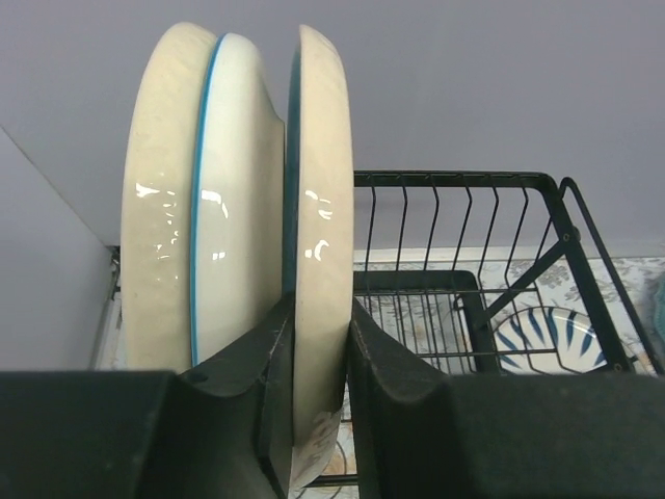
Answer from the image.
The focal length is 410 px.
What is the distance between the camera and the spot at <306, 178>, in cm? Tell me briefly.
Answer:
Depth: 11.0 cm.
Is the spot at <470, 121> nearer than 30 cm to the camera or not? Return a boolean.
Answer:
False
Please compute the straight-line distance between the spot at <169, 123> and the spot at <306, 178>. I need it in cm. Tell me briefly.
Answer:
~4.3 cm
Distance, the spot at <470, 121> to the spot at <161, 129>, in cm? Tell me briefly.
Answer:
Roughly 34.2 cm.
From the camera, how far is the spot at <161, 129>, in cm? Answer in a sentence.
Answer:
It's 11.4 cm away.
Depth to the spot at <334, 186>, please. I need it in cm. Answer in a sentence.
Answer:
The spot at <334, 186> sits about 11.1 cm away.
